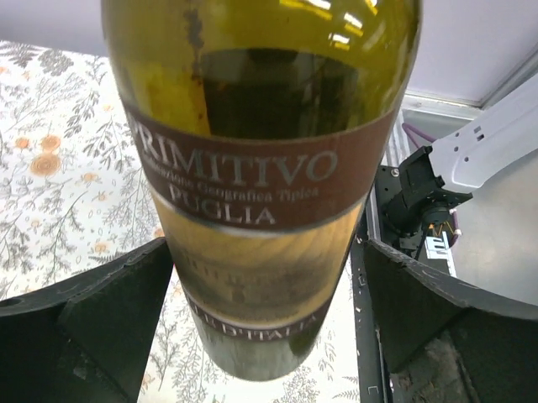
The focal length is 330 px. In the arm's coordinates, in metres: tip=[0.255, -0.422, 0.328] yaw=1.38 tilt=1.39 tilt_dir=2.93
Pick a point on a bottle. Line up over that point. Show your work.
Bottle: pixel (262, 102)
Where the gripper would land: (266, 246)
Error right in the picture ≈ -0.014 m
Error up in the picture ≈ -0.016 m (measured parallel to the ground, though from here the point appears above the landing spot)
Picture right, in the arm's axes = (cos(yaw), sin(yaw)) = (cos(1.38), sin(1.38)) = (0.190, 0.982)
Picture up, in the arm's axes = (-sin(yaw), cos(yaw)) = (-0.982, 0.190)
Move = error right · picture right + error up · picture up = -0.014 · (0.190, 0.982) + (-0.016) · (-0.982, 0.190) = (0.013, -0.017) m
New position = tip + move = (0.255, -0.422) + (0.013, -0.017) = (0.268, -0.439) m
Length of the move = √(0.013² + (-0.017)²) = 0.021 m
Lined up before the move (within 0.02 m)? 0.021 ≥ 0.02, so no
